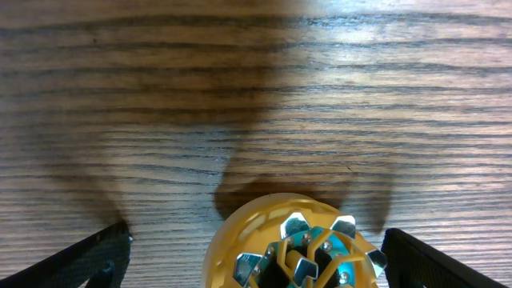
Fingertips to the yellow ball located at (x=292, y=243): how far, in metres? Roughly 0.022 metres
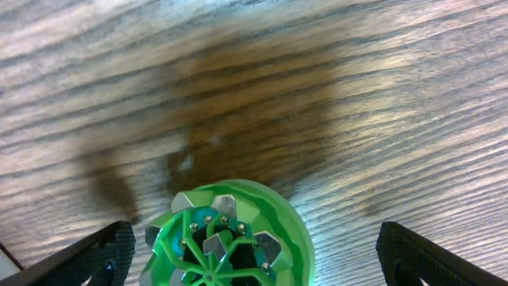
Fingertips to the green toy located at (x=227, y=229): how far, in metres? Roughly 0.024 metres
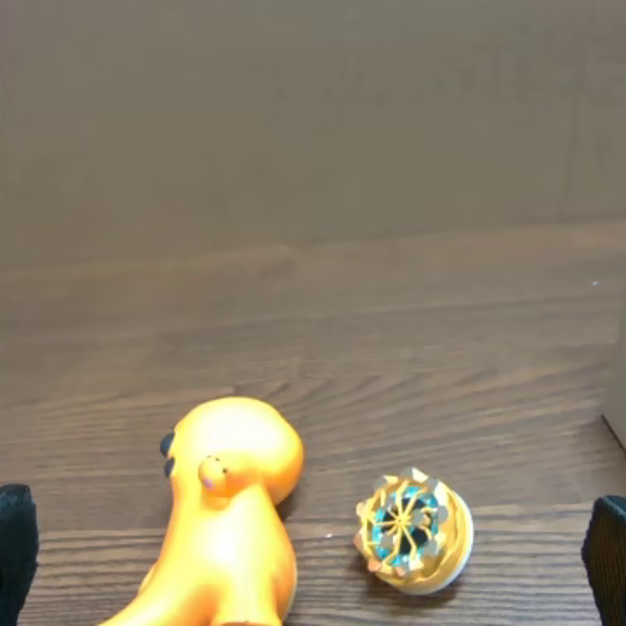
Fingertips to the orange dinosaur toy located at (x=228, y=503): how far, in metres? Roughly 0.144 metres
